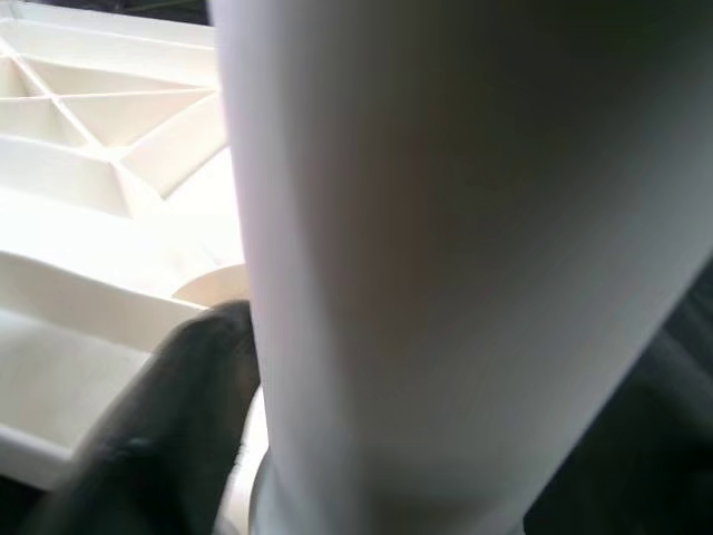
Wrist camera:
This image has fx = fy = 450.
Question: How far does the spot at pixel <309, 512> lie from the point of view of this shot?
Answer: 6.7 cm

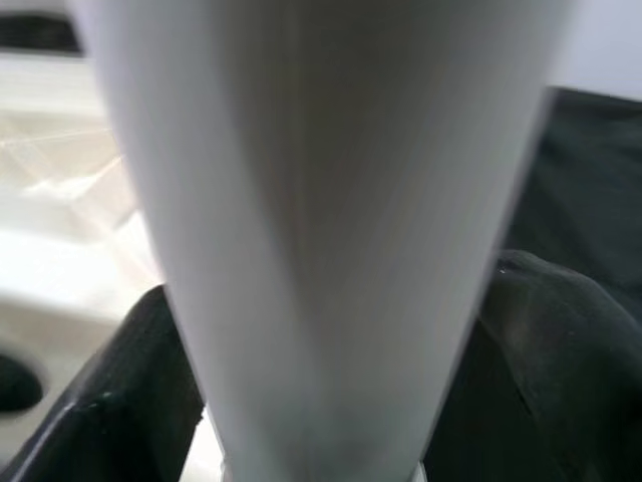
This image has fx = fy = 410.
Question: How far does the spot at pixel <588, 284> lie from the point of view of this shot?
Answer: 7.1 cm

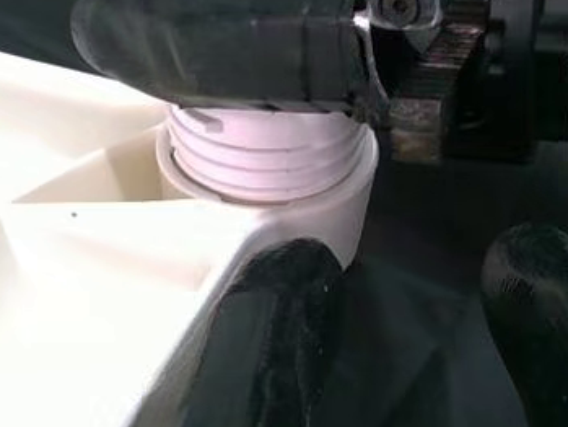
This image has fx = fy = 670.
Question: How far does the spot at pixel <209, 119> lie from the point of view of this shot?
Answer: 12.1 cm

